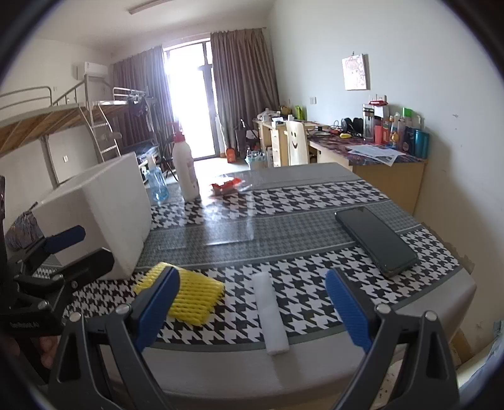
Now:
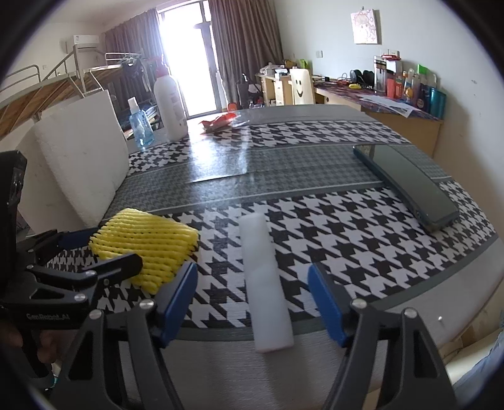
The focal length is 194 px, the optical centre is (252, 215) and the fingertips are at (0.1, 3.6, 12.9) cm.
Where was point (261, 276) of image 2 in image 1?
[268, 311]
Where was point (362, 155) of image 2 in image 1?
[341, 220]
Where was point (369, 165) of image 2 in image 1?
[346, 228]
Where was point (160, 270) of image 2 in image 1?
[199, 309]
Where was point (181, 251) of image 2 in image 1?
[213, 296]
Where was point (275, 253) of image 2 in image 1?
[276, 298]
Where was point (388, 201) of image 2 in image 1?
[357, 257]
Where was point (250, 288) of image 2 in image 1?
[262, 319]
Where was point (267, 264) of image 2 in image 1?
[271, 304]
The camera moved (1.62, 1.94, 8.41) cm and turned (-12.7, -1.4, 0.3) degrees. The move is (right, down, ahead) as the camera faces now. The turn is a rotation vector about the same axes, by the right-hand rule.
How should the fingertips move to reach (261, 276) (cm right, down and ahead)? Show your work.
Same point in image 1: (268, 311)
Lens distortion: too large to triangulate
Estimated depth ≈ 11.9 cm
Right of the camera ≈ 0.5 cm
Down from the camera ≈ 3.9 cm
Offset = (right, down, depth) - fingertips = (0.5, 3.9, 11.9) - (0.1, 3.6, 12.9) = (0.4, 0.3, -1.0) cm
Between the fingers? yes
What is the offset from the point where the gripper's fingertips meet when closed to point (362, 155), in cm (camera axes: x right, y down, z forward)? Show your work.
Same point in image 1: (341, 220)
Lens distortion: too large to triangulate
Estimated depth ≈ 21.4 cm
Right of the camera ≈ 14.3 cm
Down from the camera ≈ -7.8 cm
Offset = (right, down, depth) - fingertips = (14.3, -7.8, 21.4) - (0.1, 3.6, 12.9) = (14.2, -11.4, 8.5) cm
Between the fingers? no
